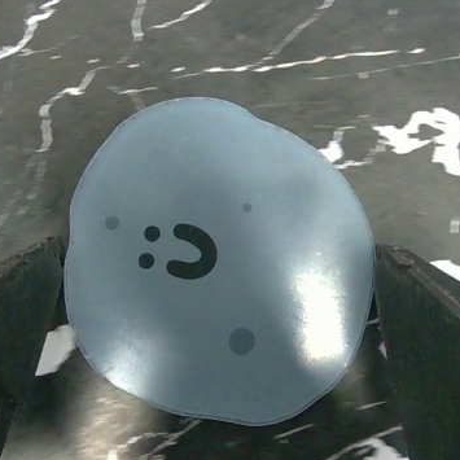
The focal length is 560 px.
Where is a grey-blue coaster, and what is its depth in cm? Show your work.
Location: (219, 255)
Endpoints: (196, 417), (243, 109)
Span in the image = sqrt((243 - 196)^2 + (417 - 109)^2) = 312 px
Physical span ≈ 8.3 cm
Depth = focal length * physical span / span in the image = 560 * 8.3 / 312 = 14.9 cm
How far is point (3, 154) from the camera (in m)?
0.157
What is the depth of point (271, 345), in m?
0.148
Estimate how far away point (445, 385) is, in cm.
9.9
